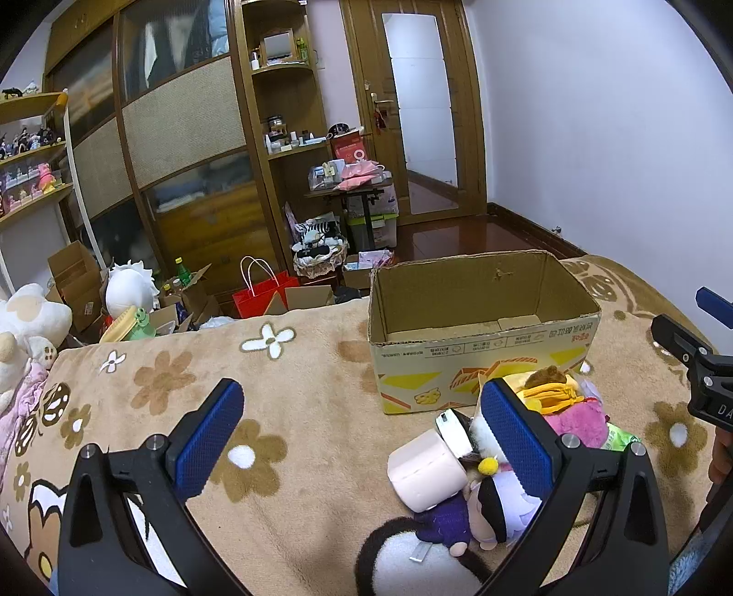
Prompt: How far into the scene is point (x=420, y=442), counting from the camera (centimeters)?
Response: 21.2

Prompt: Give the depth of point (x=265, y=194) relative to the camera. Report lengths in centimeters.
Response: 119.4

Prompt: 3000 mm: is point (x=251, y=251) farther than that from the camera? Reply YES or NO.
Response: NO.

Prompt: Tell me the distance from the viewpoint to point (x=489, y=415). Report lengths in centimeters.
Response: 9.6

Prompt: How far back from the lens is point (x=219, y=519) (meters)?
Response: 0.196

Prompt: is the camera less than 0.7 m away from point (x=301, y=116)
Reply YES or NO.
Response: NO.

